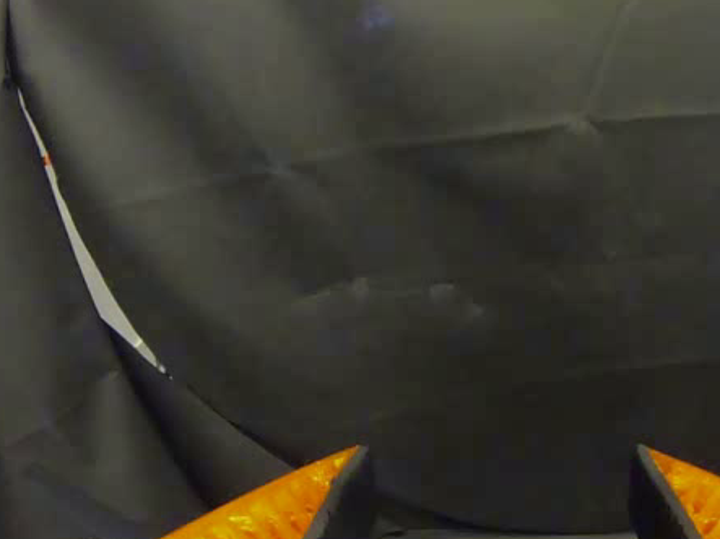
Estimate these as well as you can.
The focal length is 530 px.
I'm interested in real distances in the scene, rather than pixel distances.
Distance (the point at [451, 388], the point at [317, 280]): 10.1 inches
camera-to-point at [485, 278] distance: 24.6 inches
the point at [173, 356] vs the point at [210, 4] farther: the point at [173, 356]
